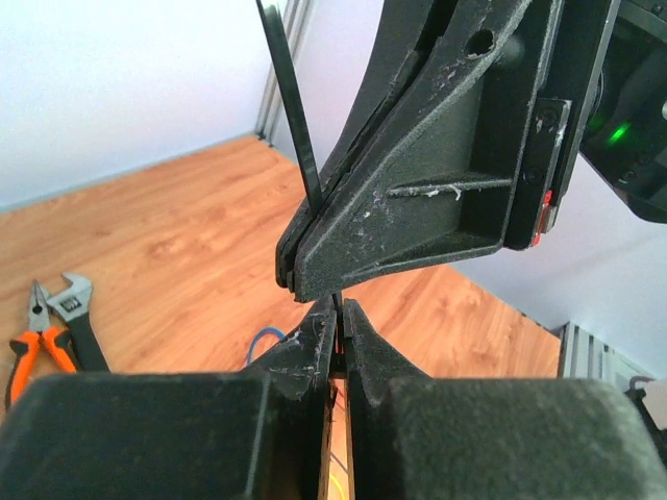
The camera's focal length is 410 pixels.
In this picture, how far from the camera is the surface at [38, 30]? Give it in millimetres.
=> 431 millimetres.
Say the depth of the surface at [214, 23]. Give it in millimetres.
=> Approximately 620 millimetres.
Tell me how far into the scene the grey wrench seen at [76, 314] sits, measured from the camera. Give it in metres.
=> I'd say 0.420 metres.
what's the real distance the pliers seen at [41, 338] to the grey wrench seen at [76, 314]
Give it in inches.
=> Approximately 1.7 inches.
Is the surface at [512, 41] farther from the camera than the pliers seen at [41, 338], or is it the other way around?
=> The more distant is the pliers seen at [41, 338].
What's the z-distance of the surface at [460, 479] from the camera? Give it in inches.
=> It's roughly 1.2 inches from the lens.
